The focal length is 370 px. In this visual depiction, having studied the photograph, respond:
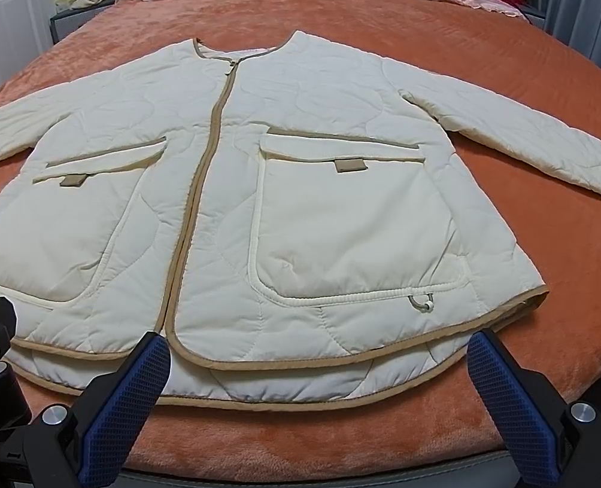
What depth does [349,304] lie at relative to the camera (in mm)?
225

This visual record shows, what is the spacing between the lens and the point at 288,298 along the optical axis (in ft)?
0.749

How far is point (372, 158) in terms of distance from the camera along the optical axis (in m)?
0.327

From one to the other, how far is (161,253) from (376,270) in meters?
0.152

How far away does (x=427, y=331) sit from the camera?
0.216 metres

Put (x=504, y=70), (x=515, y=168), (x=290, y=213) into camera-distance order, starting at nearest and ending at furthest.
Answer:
(x=290, y=213)
(x=515, y=168)
(x=504, y=70)

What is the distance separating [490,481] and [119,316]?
27.5 cm

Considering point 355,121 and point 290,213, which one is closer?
point 290,213

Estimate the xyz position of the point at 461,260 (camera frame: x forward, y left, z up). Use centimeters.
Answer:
(24.8, -11.5, -1.2)

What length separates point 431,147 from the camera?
14.06 inches

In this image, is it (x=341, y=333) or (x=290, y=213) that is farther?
(x=290, y=213)

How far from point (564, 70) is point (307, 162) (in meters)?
0.846

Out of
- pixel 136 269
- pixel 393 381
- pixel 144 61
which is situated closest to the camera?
pixel 393 381

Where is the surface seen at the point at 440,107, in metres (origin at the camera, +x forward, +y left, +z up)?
(0.396, -0.165, 0.161)

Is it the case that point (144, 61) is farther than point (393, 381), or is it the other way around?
point (144, 61)

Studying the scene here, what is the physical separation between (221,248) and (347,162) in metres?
0.137

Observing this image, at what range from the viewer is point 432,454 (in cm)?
20.3

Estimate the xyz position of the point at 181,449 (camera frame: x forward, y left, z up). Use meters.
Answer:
(0.198, 0.076, -0.128)

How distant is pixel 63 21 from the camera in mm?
1382

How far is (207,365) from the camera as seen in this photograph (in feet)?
0.653

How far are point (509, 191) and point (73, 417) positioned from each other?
0.389m

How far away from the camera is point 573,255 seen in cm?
27.6

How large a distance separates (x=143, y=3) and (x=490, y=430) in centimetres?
153.8
